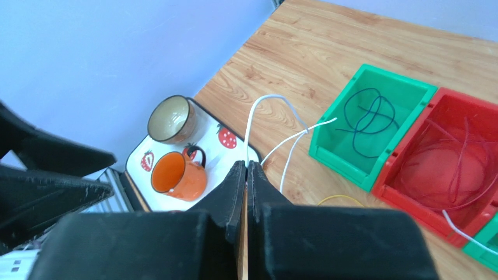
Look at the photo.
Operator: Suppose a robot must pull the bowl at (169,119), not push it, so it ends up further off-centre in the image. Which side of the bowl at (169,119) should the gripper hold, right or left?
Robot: left
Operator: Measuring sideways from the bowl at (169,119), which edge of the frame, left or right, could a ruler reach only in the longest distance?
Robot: right
